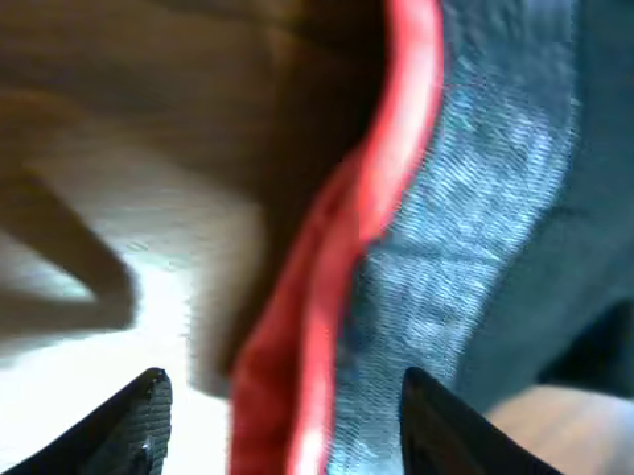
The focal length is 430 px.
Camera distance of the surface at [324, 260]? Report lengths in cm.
That's 11.2 cm.

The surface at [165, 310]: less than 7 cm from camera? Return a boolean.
False

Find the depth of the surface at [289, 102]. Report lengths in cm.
It's 10.5 cm away.

